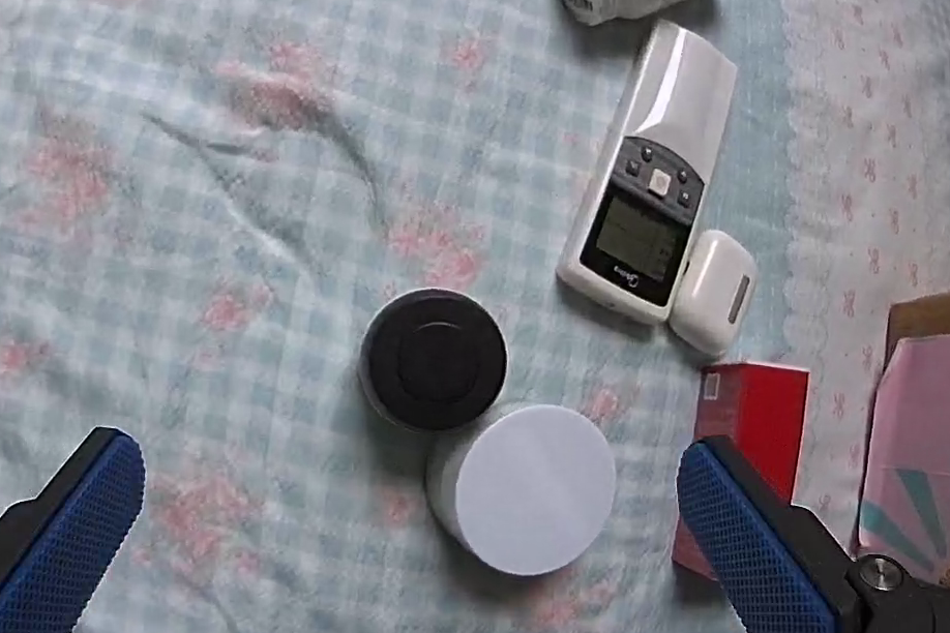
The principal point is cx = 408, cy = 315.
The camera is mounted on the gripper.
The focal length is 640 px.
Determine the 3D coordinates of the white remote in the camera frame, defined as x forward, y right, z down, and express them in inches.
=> (11.3, 4.5, -1.6)
